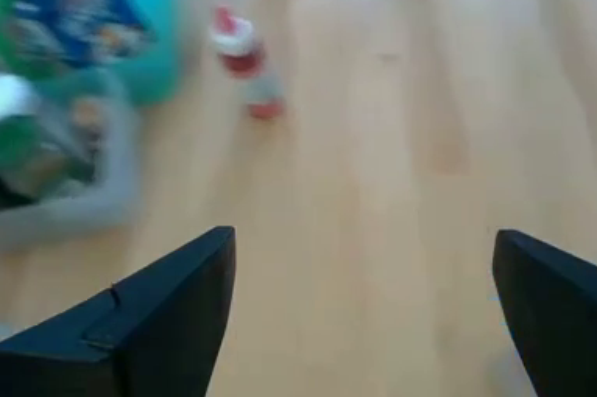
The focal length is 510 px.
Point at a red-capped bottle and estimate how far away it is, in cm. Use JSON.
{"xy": [237, 41], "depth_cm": 38.0}
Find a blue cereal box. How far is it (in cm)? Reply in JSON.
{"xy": [81, 27], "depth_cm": 43.0}
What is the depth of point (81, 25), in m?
0.430
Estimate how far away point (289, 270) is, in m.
0.382
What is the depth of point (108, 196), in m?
0.391
